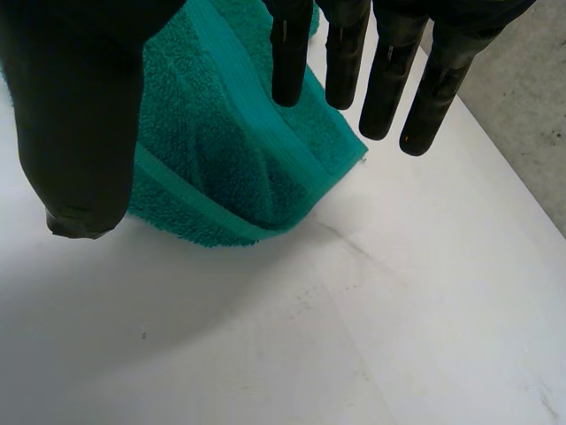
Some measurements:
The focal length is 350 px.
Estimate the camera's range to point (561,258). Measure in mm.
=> 477 millimetres.
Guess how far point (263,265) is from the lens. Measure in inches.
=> 7.1 inches.
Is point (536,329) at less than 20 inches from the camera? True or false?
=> True.
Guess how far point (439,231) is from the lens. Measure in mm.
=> 307 millimetres.
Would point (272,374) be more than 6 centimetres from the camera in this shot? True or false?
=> True.
